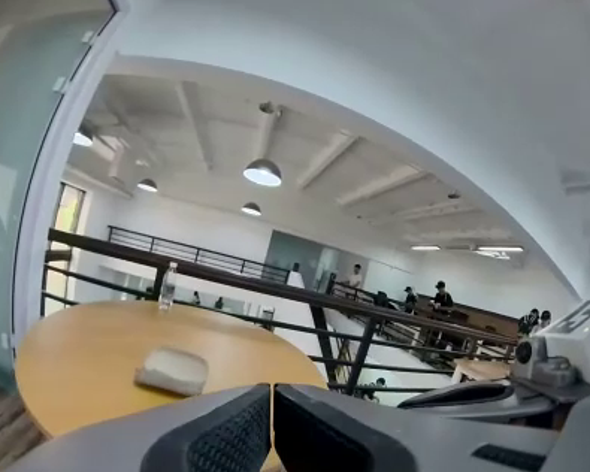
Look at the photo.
**Question:** Can you tell me which is farther away, the small case @ (172, 371) or the spot at (169, 94)?
**Answer:** I'd go with the spot at (169, 94).

**Question:** hey which is further back, the spot at (168, 303) or the spot at (329, 197)
**Answer:** The spot at (329, 197), I'd say.

**Question:** Could you estimate how far the spot at (147, 118) is from the camera? A rough figure will do.
**Answer:** It's roughly 4.10 m from the lens.

**Question:** How far into the scene is the spot at (315, 377), counting from the camera? A rough figure will do.
**Answer:** 0.68 m.

**Question:** depth of the spot at (187, 392)
A rough figure will do.
**Answer:** The depth is 0.39 m.

**Question:** How far is the small case @ (172, 371) from the spot at (168, 356)? A rough figure will do.
**Answer:** Looks like 0.06 m.

